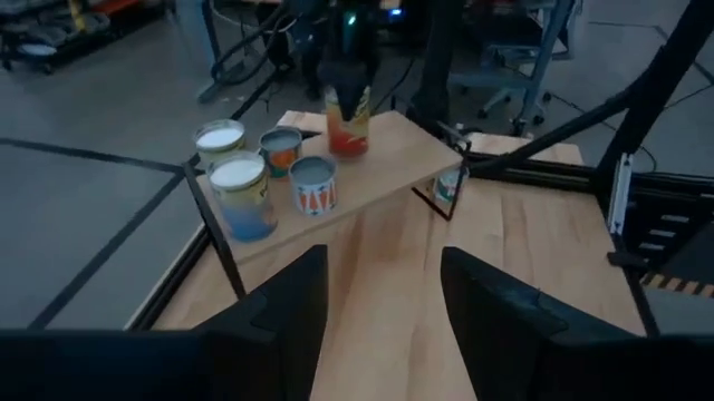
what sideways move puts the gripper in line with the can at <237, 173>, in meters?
Left: 0.155m
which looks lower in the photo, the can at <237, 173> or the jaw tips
The jaw tips
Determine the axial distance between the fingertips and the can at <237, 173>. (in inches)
12.4in
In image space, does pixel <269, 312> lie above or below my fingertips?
Below
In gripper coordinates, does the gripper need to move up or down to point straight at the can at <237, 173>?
Down
